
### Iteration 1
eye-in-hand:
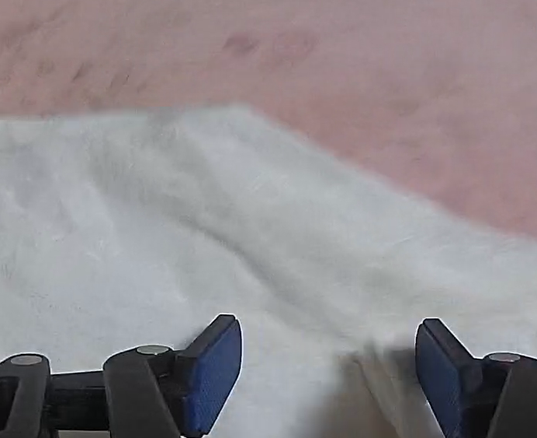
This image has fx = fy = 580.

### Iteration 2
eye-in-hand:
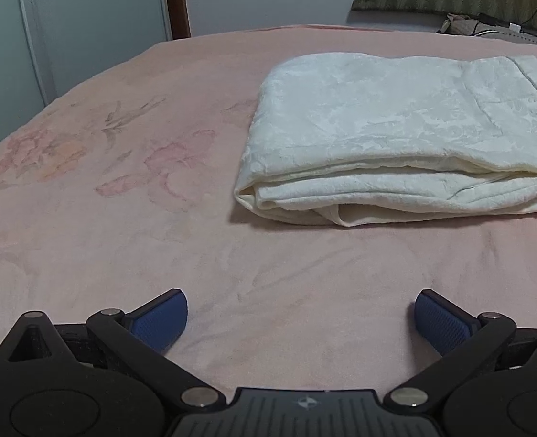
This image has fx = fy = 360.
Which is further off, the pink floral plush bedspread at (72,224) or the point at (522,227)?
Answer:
the pink floral plush bedspread at (72,224)
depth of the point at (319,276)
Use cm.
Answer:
16.1 centimetres
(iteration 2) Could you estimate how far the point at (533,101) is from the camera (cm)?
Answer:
22.5 centimetres
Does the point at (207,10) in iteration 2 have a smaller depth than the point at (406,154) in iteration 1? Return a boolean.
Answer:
false
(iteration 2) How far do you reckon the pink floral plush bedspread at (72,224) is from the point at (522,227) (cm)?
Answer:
27.6 centimetres
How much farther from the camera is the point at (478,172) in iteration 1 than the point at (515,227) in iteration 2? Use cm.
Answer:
7.7 centimetres
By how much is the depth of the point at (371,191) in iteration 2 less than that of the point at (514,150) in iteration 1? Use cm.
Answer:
8.6 centimetres
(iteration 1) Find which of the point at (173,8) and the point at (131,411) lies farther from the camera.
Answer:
the point at (173,8)
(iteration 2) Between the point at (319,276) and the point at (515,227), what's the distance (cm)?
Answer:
11.5 centimetres
